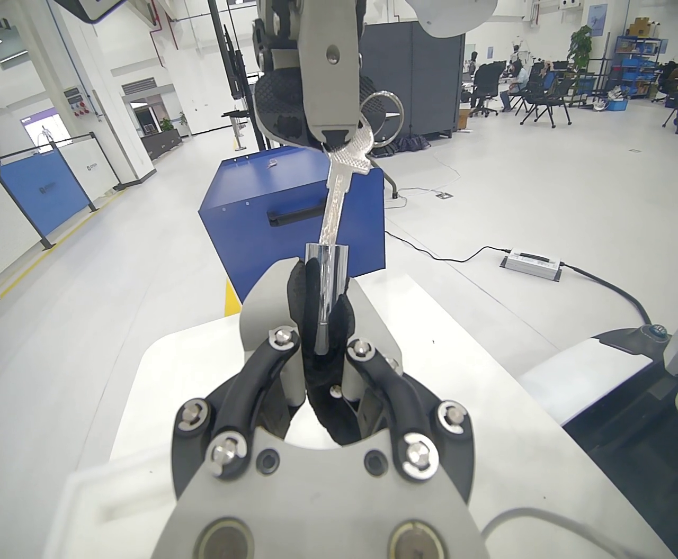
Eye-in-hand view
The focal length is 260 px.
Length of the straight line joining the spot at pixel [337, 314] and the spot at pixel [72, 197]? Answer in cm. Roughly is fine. About 549 cm, straight-line.
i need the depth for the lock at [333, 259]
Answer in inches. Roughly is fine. Roughly 4 in.
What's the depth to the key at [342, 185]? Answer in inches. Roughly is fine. Roughly 5 in.
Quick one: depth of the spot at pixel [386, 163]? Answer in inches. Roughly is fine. That's 143 in.
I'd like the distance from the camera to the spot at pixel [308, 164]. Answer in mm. Estimated at 718 mm.
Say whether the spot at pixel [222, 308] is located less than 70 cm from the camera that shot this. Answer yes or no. no
